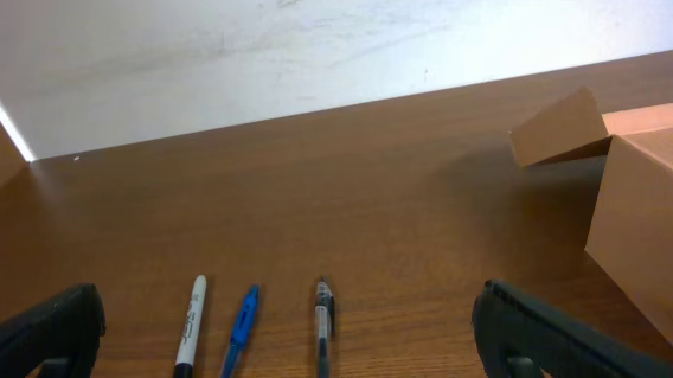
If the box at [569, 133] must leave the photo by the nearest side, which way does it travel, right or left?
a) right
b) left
a)
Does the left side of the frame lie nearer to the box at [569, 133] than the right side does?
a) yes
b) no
b)
